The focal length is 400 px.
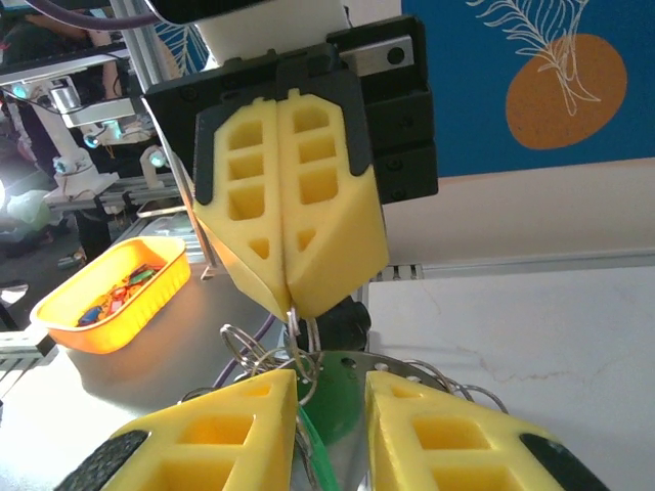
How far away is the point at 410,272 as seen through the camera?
696 millimetres

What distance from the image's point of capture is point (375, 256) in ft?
0.354

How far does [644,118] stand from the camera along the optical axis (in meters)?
0.583

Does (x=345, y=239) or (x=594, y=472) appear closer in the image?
(x=345, y=239)

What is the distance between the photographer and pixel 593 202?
0.662m

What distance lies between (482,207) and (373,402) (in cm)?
66.4

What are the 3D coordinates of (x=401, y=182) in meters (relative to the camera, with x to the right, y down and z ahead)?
(0.031, -0.026, 0.165)

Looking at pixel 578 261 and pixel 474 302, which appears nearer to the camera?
pixel 474 302

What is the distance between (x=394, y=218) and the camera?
0.707 m

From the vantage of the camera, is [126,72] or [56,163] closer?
[126,72]

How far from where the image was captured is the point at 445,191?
0.672m

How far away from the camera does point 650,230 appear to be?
2.233 ft

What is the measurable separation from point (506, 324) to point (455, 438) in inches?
20.49

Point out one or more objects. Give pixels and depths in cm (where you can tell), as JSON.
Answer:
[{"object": "orange tray", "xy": [113, 292], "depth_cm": 71.9}, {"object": "keyring", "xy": [295, 325]}, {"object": "green-headed key", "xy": [320, 460]}]

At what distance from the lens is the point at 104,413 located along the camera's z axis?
0.505 metres

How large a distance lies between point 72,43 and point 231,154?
784mm

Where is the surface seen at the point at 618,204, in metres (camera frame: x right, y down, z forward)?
(0.485, -0.069, 0.659)

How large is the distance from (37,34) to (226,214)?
2.695 feet
